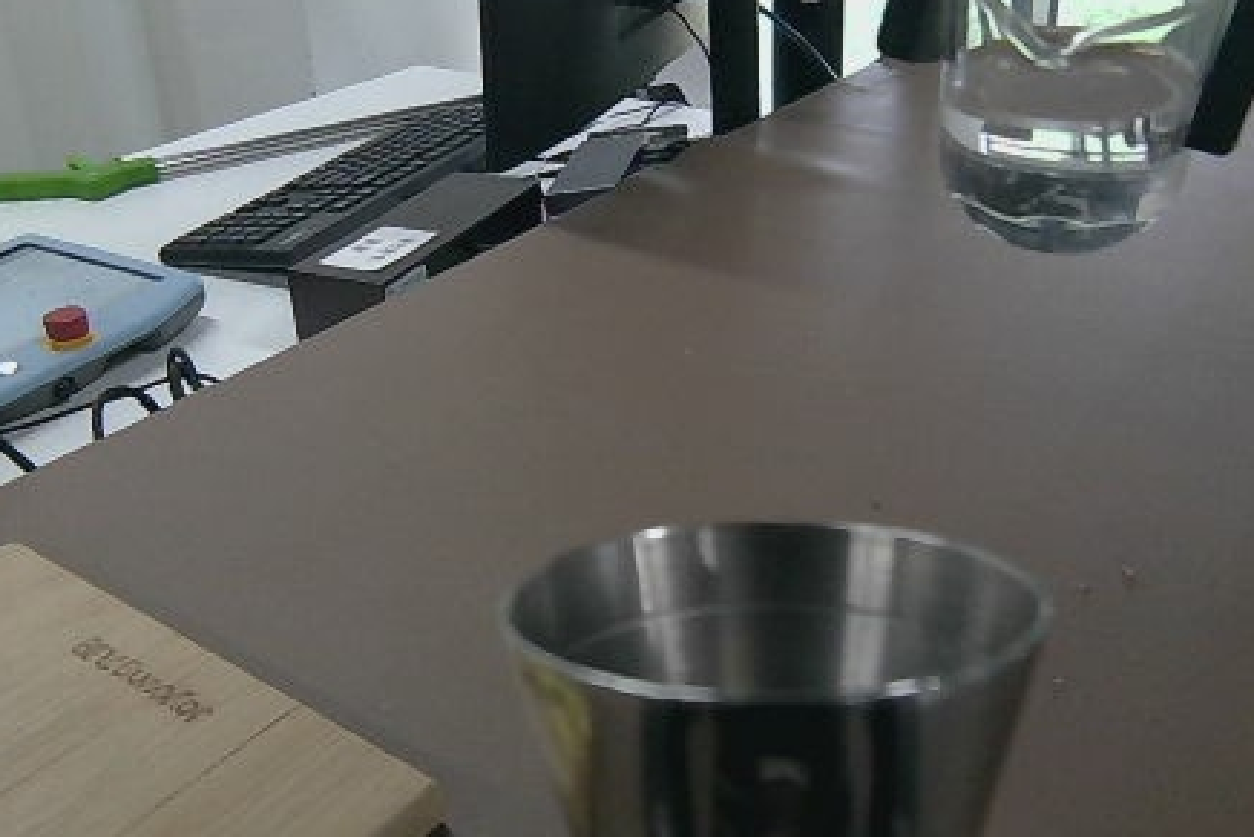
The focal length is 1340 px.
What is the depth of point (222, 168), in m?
1.331
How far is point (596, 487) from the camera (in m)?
0.591
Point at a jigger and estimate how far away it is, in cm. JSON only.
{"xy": [772, 706], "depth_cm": 9.2}
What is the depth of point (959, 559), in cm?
12.2
